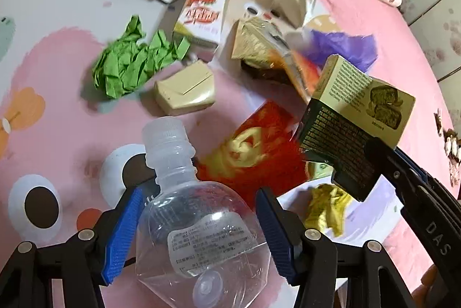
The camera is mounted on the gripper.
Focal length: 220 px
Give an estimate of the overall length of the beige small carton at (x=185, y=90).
Estimated 5.9 cm.

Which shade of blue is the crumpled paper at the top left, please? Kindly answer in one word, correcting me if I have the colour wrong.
Green

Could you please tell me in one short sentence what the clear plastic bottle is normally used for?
It is normally used for holding liquid.

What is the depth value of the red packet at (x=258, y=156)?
I'd estimate 16.1 cm.

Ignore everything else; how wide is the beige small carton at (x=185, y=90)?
Looks like 4.1 cm.

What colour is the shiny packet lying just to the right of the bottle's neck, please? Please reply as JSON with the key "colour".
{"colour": "red"}

